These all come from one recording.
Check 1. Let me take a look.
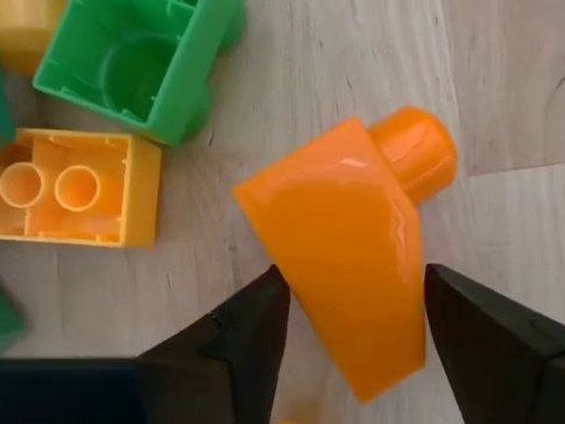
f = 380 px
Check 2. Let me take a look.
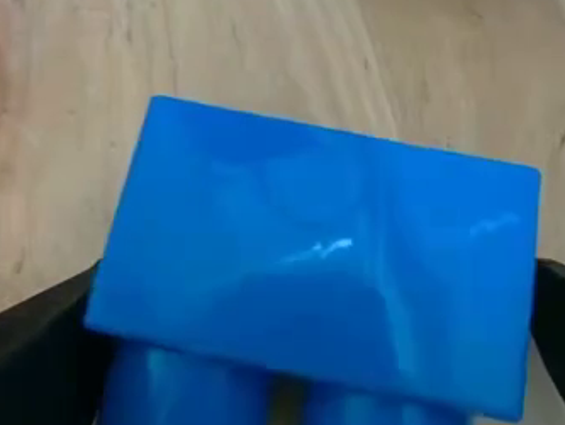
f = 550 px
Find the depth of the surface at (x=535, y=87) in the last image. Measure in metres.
0.125 m.
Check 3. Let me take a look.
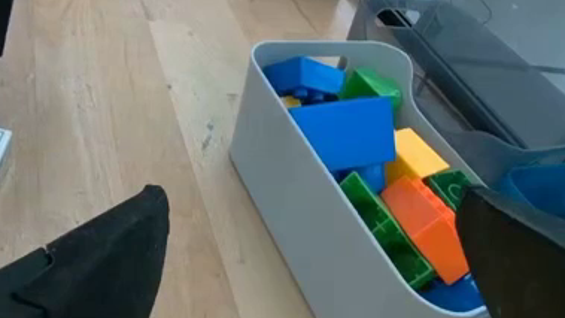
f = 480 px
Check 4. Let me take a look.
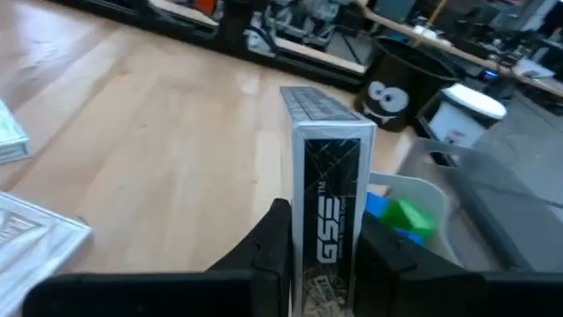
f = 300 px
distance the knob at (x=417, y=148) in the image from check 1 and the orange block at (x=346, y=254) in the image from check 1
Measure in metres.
0.034 m.
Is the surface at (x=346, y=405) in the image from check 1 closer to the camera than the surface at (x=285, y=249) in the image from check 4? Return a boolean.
False
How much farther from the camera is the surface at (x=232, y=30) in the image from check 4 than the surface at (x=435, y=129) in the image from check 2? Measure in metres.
0.389 m.
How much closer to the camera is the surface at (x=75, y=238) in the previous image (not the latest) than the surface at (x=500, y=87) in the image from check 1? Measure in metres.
0.042 m.
